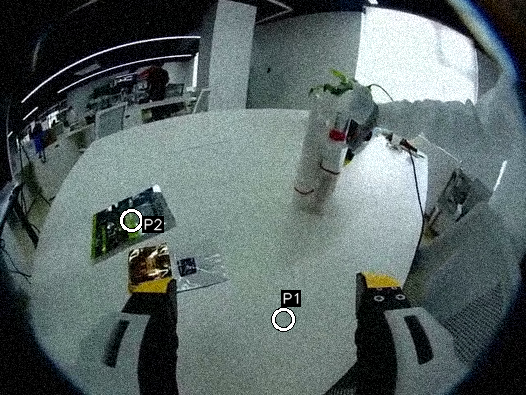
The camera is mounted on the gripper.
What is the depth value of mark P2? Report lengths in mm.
219 mm
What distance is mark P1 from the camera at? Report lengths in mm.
149 mm
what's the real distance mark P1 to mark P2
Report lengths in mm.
261 mm
